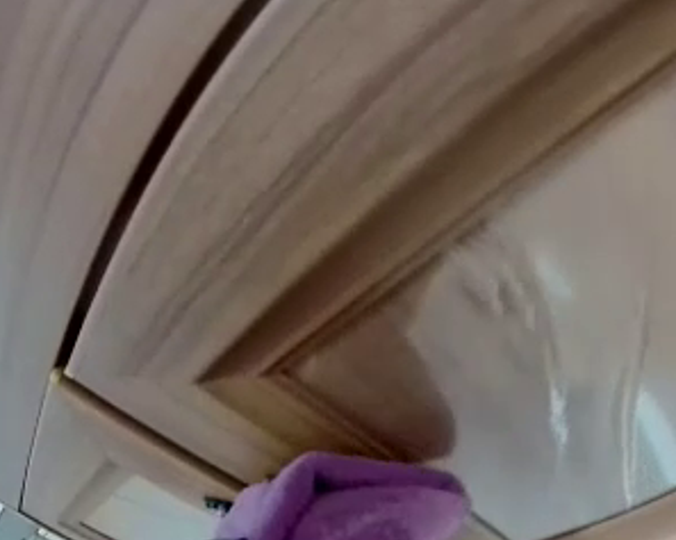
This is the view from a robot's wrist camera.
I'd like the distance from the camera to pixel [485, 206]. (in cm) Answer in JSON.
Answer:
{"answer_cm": 7.5}
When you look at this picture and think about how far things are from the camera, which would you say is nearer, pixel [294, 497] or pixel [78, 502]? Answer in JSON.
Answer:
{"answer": "pixel [294, 497]"}
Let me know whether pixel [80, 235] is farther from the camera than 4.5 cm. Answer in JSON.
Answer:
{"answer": true}
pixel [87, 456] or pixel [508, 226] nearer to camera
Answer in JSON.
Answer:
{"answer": "pixel [508, 226]"}
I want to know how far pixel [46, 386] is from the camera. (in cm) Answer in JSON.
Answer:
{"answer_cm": 9.7}
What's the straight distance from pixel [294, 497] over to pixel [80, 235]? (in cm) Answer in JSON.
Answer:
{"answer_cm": 9.0}
